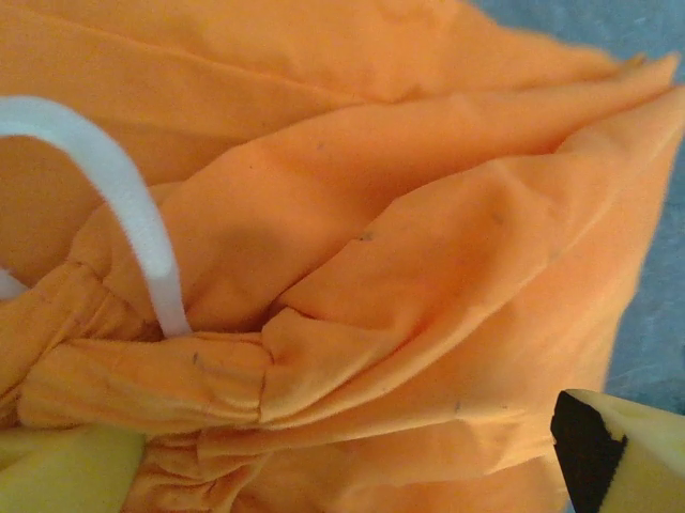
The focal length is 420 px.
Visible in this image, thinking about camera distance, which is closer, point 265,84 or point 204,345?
point 204,345

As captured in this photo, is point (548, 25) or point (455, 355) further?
point (548, 25)

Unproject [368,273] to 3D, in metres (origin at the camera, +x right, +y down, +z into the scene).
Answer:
(0.008, 0.004, 0.113)

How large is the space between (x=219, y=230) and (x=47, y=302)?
0.132ft

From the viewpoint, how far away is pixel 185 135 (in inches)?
4.45

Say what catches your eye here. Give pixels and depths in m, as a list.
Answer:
- folded bright orange cloth shorts [374,266]: 0.114 m

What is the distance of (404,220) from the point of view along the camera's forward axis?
0.393 ft

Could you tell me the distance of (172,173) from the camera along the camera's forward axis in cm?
11.2

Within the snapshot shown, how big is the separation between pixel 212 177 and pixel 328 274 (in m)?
0.039

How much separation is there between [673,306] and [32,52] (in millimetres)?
425

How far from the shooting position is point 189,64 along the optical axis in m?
0.112

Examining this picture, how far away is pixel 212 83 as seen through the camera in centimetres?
11.6

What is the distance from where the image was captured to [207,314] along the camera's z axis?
0.356 ft

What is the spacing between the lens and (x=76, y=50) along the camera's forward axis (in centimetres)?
9.8

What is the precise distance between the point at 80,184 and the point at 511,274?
118 mm

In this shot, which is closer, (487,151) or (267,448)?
(267,448)

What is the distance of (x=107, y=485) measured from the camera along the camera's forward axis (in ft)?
0.273

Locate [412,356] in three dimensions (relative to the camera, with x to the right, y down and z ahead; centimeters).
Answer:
(1.9, 2.6, 10.9)
